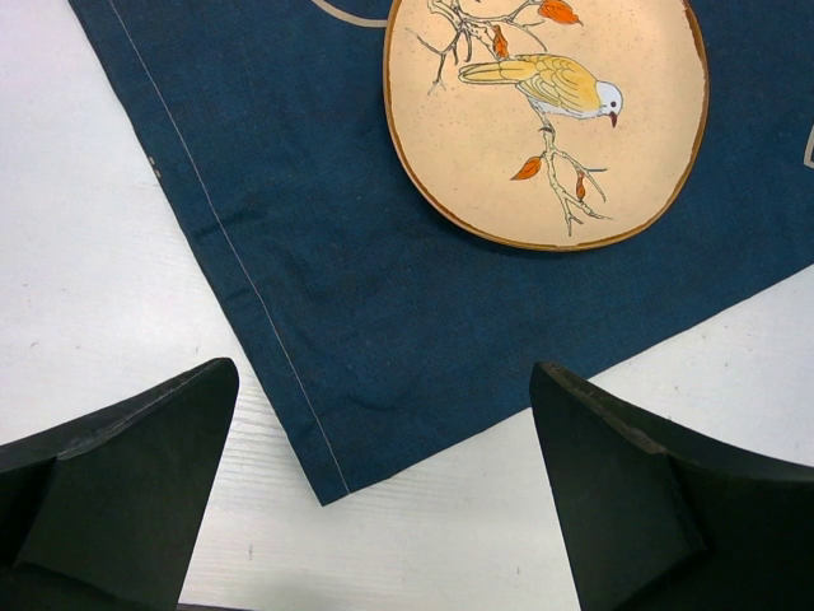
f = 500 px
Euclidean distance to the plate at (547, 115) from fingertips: 23 cm.
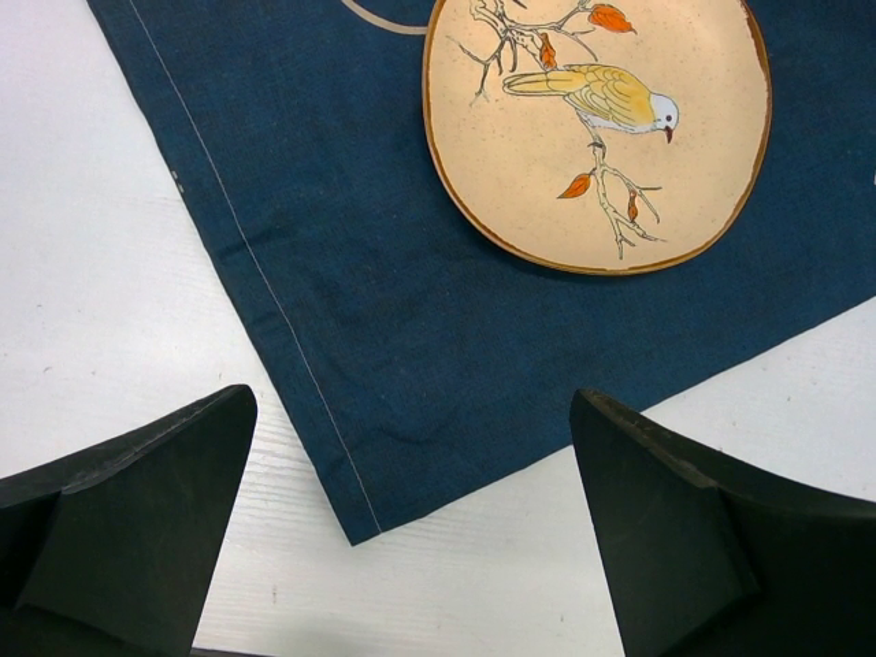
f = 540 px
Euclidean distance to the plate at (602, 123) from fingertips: 23 cm.
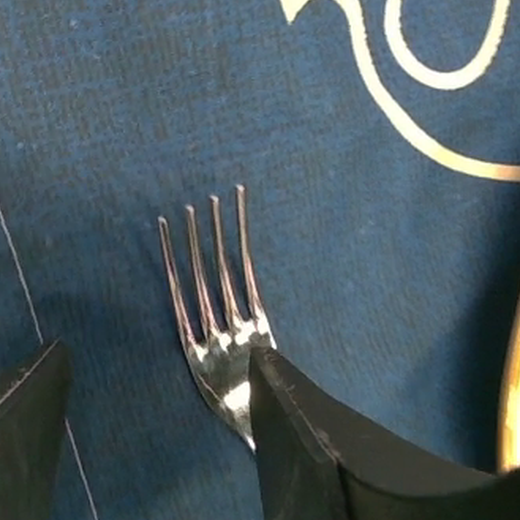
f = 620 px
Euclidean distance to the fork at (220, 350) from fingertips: 2 cm.
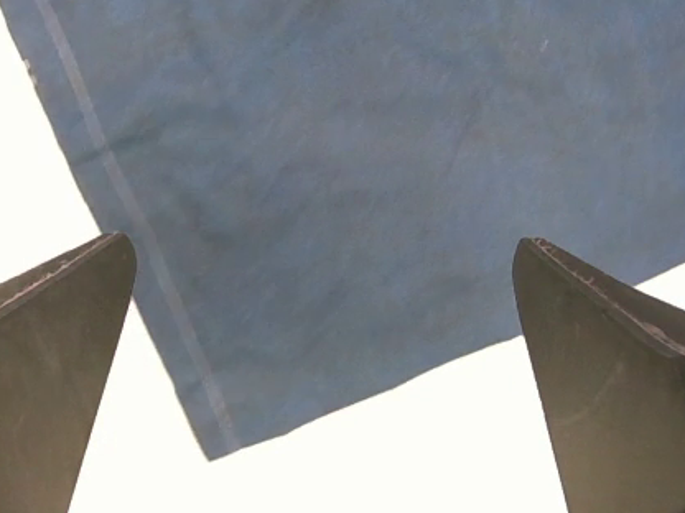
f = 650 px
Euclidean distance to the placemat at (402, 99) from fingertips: 20 cm.
